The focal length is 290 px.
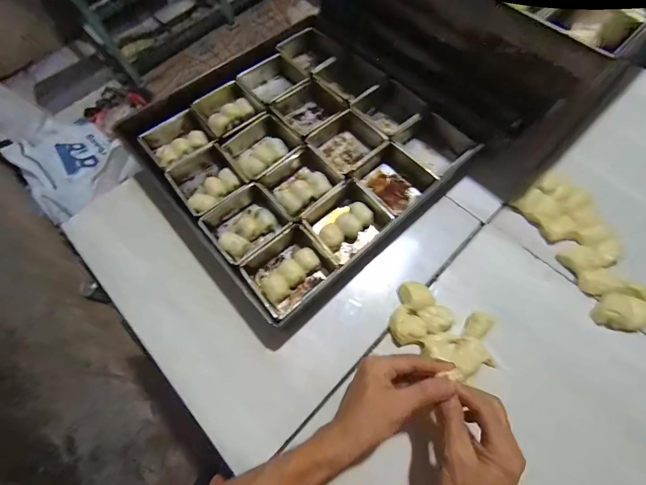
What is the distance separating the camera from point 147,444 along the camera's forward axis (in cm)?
77.8

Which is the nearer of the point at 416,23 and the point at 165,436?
the point at 416,23

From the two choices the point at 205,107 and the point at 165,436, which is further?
the point at 165,436

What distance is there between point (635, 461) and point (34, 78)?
115.53 inches

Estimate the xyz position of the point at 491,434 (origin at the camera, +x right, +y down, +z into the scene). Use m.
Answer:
(0.152, 0.173, 0.265)

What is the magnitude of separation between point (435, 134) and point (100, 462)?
96.1 cm

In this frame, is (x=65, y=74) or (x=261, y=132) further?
(x=65, y=74)

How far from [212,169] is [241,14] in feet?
7.499

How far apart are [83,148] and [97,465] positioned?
4.335 ft

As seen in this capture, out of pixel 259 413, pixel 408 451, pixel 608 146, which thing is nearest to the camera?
pixel 408 451

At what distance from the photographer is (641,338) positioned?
0.422 metres

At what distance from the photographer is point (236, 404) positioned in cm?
38.6

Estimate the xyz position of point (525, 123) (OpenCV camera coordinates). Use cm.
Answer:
(30.3, -17.8, 43.8)

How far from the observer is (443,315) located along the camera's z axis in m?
0.396

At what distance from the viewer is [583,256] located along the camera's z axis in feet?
1.414

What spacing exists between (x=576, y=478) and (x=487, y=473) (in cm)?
31.6

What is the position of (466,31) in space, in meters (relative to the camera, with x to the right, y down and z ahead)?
(0.216, -0.317, 0.442)

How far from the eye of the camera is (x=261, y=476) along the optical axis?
0.278 metres

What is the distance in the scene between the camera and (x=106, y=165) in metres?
1.099

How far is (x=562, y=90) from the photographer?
1.305ft

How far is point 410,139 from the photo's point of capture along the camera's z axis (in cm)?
54.4

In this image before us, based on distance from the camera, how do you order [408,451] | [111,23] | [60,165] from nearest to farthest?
[408,451] < [60,165] < [111,23]

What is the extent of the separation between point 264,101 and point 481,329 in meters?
0.506
